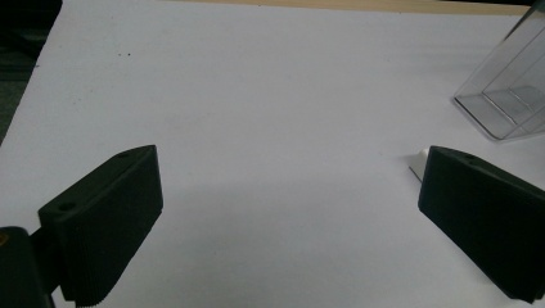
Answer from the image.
**Question:** Which sits in front relative to the camera, the white block at (419, 159) or pixel (301, 112)?
**Answer:** white block at (419, 159)

**Question:** Which sits in front relative to the camera, pixel (346, 127) or pixel (291, 208)?
**Answer:** pixel (291, 208)

**Question:** Which sits in front relative to the camera, pixel (228, 295) or pixel (498, 290)?
**Answer:** pixel (228, 295)

**Question:** What is the distance between the camera and pixel (157, 253)? Measure in cm. Just the number.
**Answer:** 15

**Question:** Where along the depth axis is pixel (324, 275), counting from the camera? Measure in cm. Just the number.
**Answer:** 15

**Question:** How far from pixel (157, 253) is the white block at (419, 159)? Measure in cm. Just the number.
**Answer:** 18

**Question:** Find the distance between pixel (301, 112) and pixel (228, 295). Measure in cm. Just the number.
**Answer:** 15

